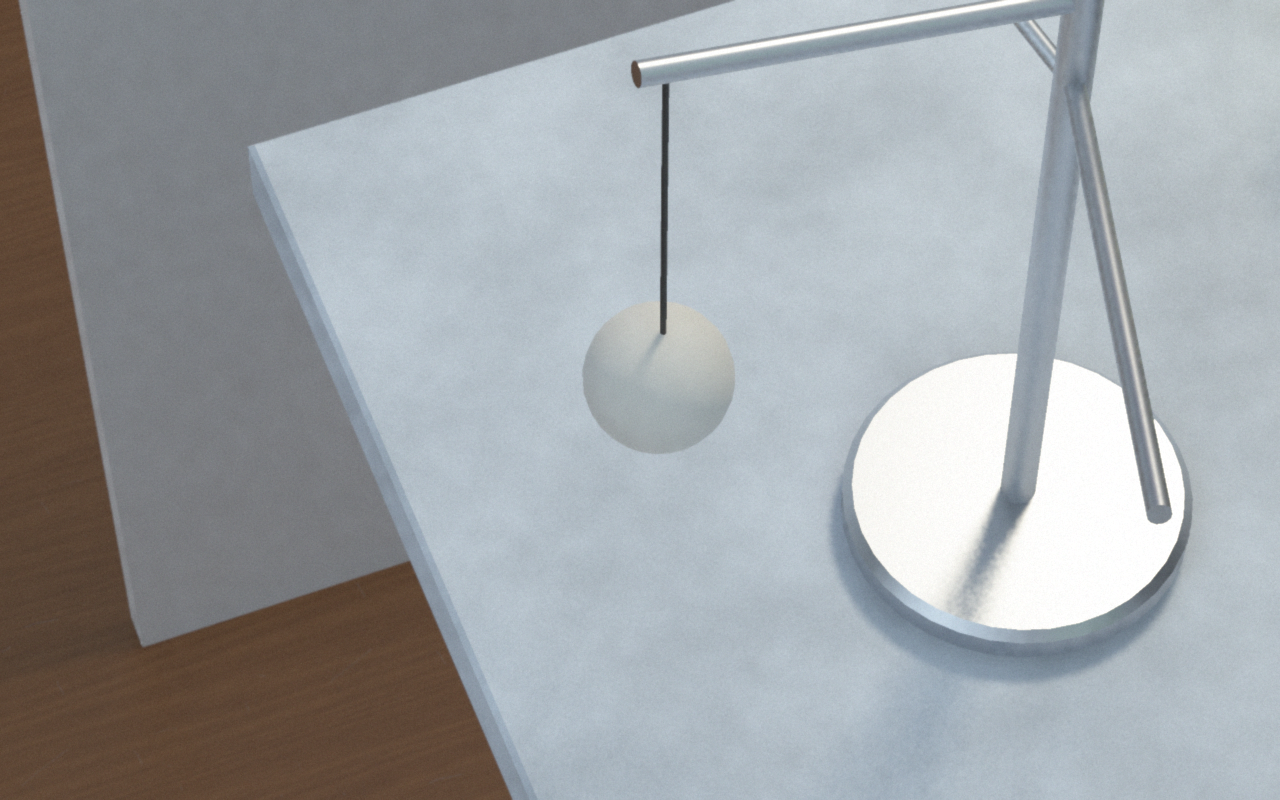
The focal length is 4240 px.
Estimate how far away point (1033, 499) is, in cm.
130.4
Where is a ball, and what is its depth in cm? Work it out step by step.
Location: (658, 378)
Endpoints: (659, 301), (659, 453)
Apparent size = 453 − 301 = 152 px
Real size ≈ 4.2 cm
Depth = focal length × real size / apparent size = 4240 × 4.2 / 152 = 117.2 cm
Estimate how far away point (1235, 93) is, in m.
1.414
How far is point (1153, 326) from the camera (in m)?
1.359
